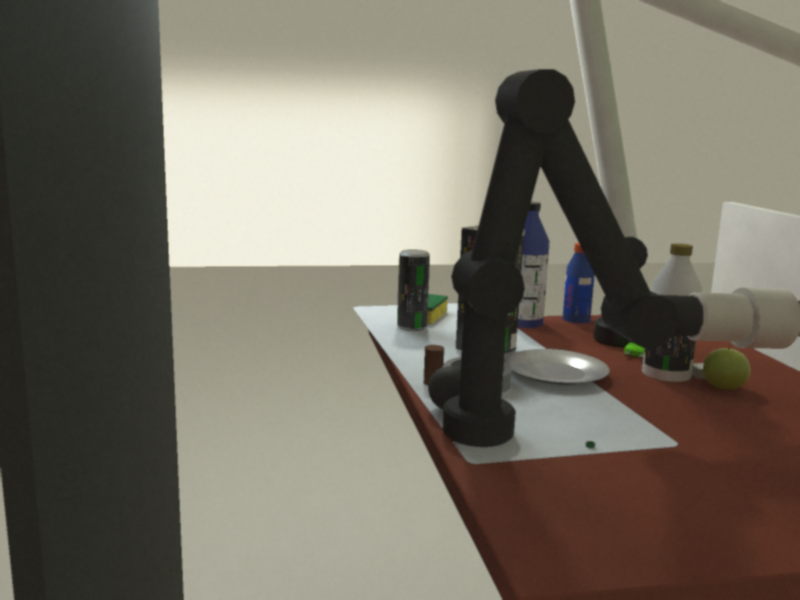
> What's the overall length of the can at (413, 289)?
0.14 meters
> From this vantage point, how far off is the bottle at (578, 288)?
1.39 meters
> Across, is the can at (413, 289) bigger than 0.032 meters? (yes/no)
yes
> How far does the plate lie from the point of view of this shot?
1.15 meters
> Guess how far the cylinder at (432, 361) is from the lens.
1.05 meters
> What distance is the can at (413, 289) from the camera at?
1.30 meters
